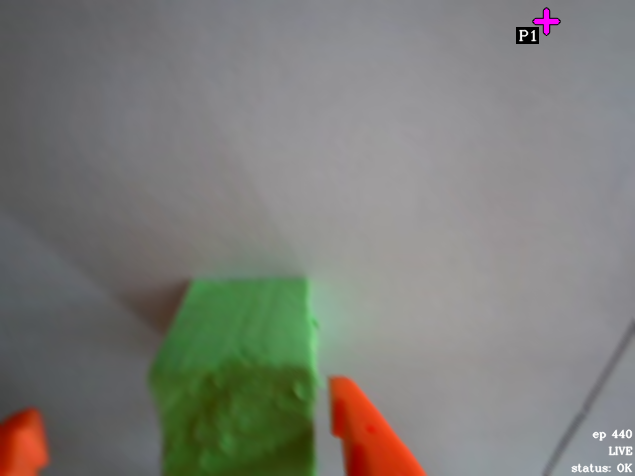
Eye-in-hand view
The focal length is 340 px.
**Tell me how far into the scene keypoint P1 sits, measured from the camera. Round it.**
2 in

